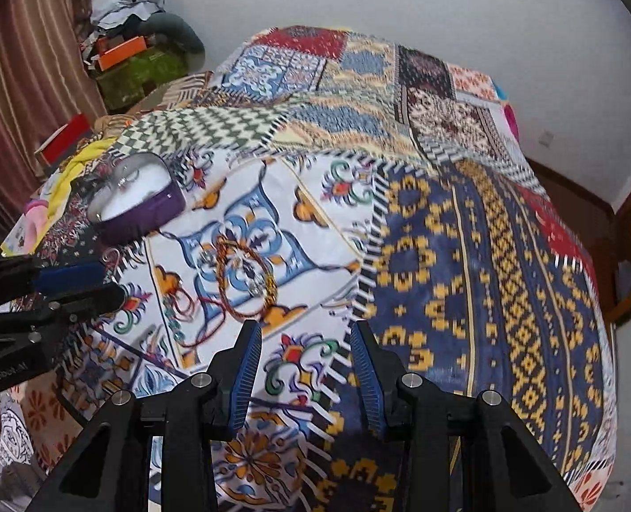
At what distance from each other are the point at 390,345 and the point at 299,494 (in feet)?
0.291

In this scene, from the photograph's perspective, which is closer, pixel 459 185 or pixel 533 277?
pixel 533 277

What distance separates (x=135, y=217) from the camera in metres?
0.200

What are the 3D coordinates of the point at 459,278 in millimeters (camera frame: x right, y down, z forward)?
(84, 13, 144)

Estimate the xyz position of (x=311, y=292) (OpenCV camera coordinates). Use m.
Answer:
(-0.002, 0.024, 0.185)

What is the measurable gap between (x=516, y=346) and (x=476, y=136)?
18.75 inches

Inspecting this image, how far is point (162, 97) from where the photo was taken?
0.859 m

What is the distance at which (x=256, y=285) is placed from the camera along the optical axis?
19.2 centimetres

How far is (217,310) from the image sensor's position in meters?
0.179

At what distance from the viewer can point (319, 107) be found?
13.72 inches

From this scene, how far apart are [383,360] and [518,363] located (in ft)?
0.257

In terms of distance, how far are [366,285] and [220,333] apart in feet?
0.332

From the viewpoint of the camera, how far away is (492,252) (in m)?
0.153

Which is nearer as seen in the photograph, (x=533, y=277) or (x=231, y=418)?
(x=231, y=418)

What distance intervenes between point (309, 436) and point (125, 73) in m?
1.752

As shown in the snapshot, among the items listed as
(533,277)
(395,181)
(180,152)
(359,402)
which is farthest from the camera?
(180,152)

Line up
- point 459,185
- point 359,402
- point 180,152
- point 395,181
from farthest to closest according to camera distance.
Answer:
point 180,152 → point 395,181 → point 459,185 → point 359,402

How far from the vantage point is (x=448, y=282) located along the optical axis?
14.5 centimetres

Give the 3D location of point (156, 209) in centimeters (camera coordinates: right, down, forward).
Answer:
(-13.9, -4.2, 20.9)

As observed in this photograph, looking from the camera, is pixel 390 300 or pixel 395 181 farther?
pixel 395 181

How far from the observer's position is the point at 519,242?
0.522 feet

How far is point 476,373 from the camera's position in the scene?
0.100m

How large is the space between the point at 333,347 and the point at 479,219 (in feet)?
0.436
